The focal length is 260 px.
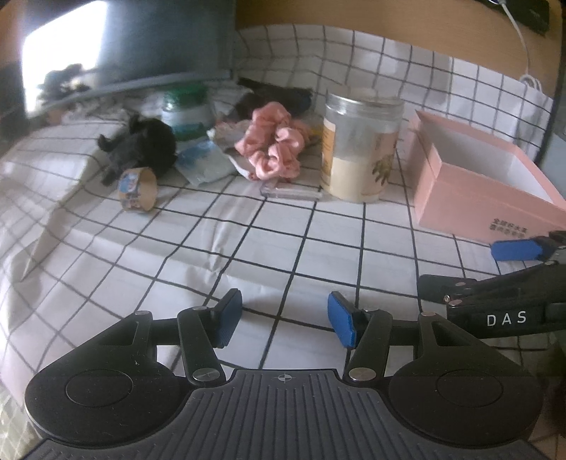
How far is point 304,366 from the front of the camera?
0.438ft

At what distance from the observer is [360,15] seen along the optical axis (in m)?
0.316

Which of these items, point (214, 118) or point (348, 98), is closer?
point (348, 98)

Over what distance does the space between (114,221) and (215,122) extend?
193mm

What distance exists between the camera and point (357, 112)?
19.3 centimetres

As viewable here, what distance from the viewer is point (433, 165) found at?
200 millimetres

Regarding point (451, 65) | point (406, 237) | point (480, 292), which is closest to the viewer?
point (480, 292)

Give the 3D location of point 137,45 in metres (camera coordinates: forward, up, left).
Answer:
(0.313, 0.318, 0.248)

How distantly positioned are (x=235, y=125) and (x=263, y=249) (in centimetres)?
15.7

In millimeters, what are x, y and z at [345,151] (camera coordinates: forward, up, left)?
(219, 71, -55)

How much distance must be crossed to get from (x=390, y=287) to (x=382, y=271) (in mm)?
15

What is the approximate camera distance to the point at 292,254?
19.8cm

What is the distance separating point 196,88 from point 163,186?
15.0 cm

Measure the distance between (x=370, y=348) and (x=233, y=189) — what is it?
0.720 ft

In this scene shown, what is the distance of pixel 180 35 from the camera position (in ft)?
0.962

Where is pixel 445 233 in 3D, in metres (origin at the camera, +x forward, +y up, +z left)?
(0.219, 0.000, -0.155)

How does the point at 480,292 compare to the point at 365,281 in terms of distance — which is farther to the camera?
the point at 365,281

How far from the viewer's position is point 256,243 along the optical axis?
0.206 meters

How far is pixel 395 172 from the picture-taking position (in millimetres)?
302

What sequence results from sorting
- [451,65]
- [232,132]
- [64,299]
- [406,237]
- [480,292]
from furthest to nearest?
[451,65], [232,132], [406,237], [64,299], [480,292]

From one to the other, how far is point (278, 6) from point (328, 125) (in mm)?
329

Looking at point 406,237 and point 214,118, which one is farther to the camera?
point 214,118

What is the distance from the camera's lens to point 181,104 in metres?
0.296
